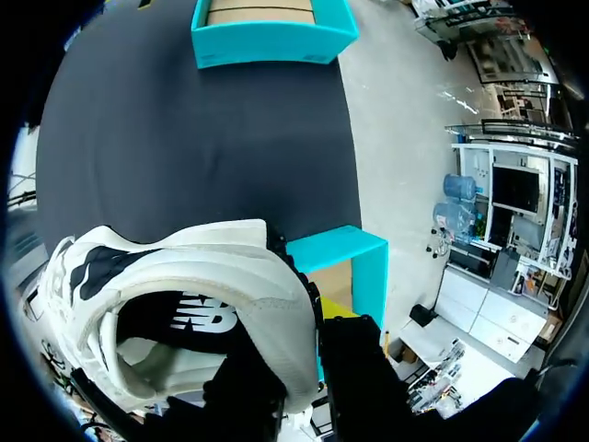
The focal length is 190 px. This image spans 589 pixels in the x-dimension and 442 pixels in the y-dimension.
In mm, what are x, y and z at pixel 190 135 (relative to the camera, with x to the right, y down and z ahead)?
(-225, -174, 292)

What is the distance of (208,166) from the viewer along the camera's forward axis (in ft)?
1.056

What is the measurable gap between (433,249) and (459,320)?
1.333m

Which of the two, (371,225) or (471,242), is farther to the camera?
(471,242)

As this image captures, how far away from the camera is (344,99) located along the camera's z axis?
0.386 metres

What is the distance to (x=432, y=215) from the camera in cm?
179.0

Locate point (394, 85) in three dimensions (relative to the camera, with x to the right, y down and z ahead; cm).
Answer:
(78.7, -128.1, 127.1)

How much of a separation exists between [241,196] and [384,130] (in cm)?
142.1

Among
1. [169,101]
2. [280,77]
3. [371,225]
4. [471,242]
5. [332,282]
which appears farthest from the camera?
[471,242]

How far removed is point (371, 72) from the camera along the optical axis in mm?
1167

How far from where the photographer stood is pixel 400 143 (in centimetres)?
142.1

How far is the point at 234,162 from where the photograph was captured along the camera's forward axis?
33.9cm

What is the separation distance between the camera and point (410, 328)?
2.190 m

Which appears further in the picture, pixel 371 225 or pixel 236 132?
pixel 371 225

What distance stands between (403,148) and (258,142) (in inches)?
60.36

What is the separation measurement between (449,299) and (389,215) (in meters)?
1.925

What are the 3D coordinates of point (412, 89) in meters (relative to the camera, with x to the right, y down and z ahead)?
(1.051, -1.366, 1.354)

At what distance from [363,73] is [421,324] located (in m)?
2.865

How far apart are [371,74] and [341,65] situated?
0.288 metres

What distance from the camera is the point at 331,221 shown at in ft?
1.471

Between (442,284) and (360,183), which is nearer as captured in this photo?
(360,183)

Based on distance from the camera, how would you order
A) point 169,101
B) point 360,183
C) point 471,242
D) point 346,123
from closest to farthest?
point 169,101
point 346,123
point 360,183
point 471,242

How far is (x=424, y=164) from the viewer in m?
1.585
